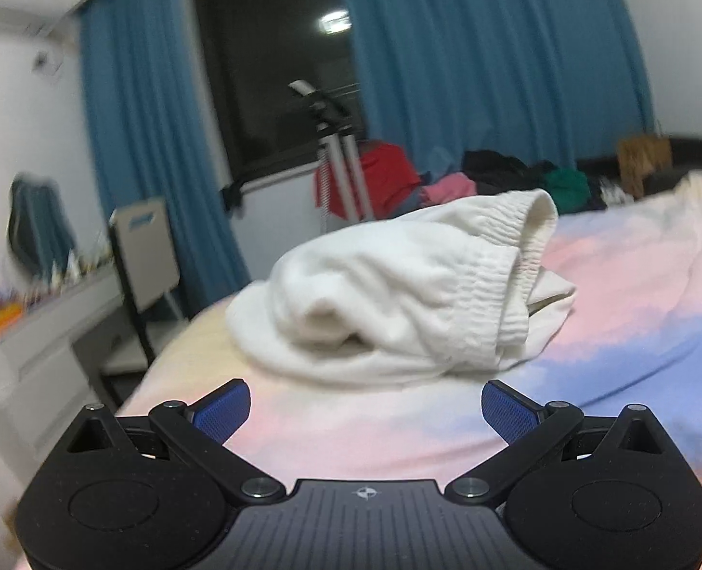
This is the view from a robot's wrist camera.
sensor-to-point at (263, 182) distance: 1.8 m
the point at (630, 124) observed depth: 1.4 m
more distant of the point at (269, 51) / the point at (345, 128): The point at (269, 51)
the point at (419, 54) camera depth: 1.5 m
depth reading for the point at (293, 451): 0.3 m
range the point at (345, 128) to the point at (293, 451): 1.3 m
